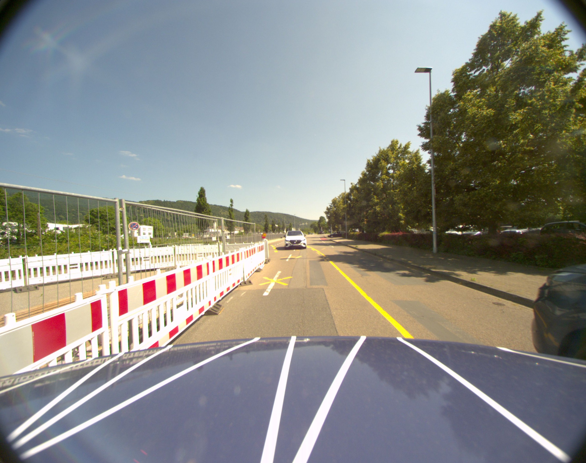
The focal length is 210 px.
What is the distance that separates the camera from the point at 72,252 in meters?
12.5

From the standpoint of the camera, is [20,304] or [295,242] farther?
[295,242]

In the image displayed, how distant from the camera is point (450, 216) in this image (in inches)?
458

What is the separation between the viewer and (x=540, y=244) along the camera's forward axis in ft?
21.6

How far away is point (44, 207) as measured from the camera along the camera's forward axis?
67166 mm

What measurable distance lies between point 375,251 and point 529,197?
772 centimetres

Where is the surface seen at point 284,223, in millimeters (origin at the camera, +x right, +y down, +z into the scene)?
(-3162, -3596, 69023)

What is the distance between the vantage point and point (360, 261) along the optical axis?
36.6 feet

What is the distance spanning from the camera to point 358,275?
757 centimetres

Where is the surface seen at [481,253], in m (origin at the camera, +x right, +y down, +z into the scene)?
(8.00, 0.85, 8.80)

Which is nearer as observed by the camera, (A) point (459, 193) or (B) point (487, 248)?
(B) point (487, 248)

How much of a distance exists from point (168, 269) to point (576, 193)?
16.6m

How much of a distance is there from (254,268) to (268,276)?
60 cm

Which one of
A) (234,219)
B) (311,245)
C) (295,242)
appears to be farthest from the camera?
(234,219)

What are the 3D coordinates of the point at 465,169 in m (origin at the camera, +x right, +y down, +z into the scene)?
(7.21, -2.69, 8.66)

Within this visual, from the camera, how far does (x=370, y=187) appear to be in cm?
2260

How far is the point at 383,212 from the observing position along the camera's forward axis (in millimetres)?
21237

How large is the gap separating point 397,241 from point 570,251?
1051 centimetres

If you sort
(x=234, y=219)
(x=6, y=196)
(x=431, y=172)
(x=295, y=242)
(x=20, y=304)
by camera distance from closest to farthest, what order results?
(x=20, y=304)
(x=431, y=172)
(x=295, y=242)
(x=234, y=219)
(x=6, y=196)

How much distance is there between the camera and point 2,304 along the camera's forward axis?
579cm

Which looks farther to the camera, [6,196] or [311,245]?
[6,196]

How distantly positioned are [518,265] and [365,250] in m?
8.82

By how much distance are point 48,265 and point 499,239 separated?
1652 cm
